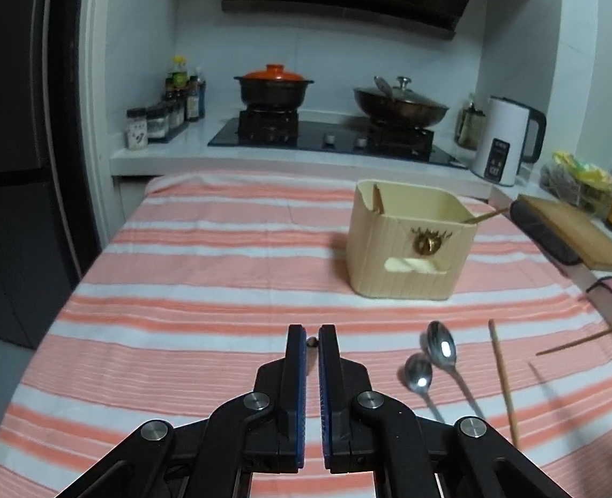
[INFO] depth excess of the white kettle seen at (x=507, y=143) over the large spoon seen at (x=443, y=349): 15.9 inches.
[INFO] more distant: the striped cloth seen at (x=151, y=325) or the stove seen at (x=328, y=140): The stove.
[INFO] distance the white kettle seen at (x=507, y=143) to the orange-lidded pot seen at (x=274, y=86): 27.0 inches.
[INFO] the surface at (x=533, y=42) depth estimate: 30.6 inches.
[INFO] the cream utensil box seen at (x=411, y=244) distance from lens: 16.0 inches.
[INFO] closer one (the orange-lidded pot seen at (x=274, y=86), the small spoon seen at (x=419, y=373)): The small spoon.
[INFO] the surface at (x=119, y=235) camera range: 20.8 inches.
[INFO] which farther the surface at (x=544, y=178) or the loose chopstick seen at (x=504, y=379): The surface at (x=544, y=178).
